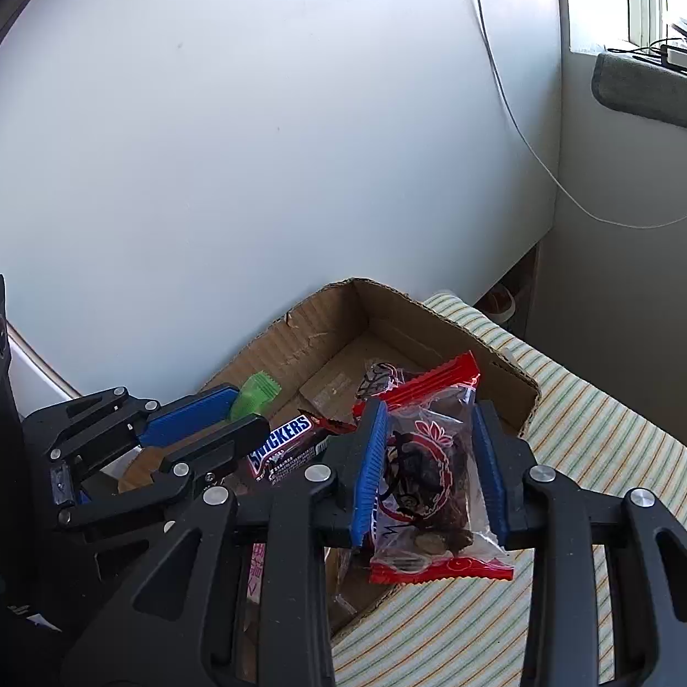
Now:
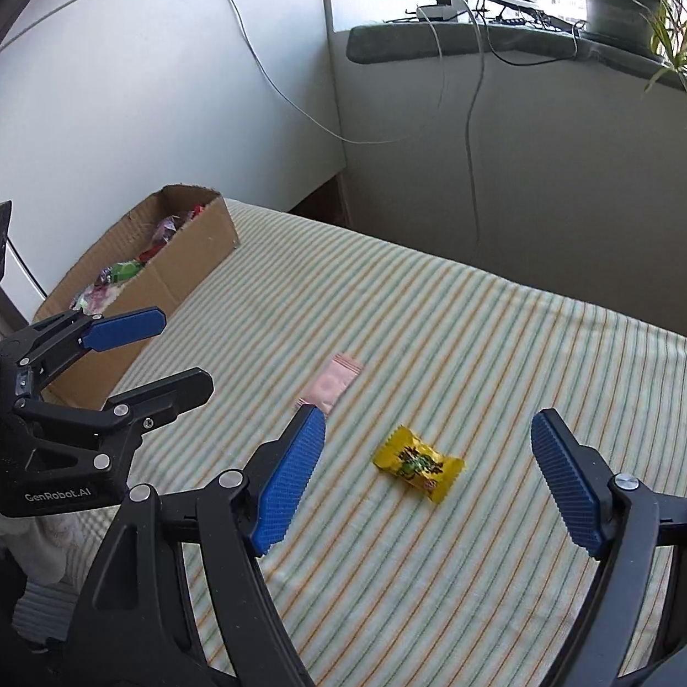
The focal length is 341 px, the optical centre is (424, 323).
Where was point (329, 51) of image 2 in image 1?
[562, 74]
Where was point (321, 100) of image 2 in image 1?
[549, 141]
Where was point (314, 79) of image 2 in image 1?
[546, 111]
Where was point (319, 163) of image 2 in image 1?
[533, 224]
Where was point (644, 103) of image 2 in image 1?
out of view
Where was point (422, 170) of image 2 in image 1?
[658, 265]
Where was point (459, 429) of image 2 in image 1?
out of view
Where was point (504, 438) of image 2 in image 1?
out of view
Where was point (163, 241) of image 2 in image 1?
hidden
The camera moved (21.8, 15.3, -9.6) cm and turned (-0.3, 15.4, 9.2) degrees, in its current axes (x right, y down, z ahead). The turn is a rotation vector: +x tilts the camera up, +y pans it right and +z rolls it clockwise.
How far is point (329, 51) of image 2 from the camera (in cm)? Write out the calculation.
In image 1: (562, 74)
Lens distortion: too large to triangulate
Depth by eye ~ 47.9 cm
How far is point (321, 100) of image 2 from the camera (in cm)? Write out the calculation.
In image 1: (549, 141)
Lens distortion: too large to triangulate
Depth by eye ~ 53.2 cm
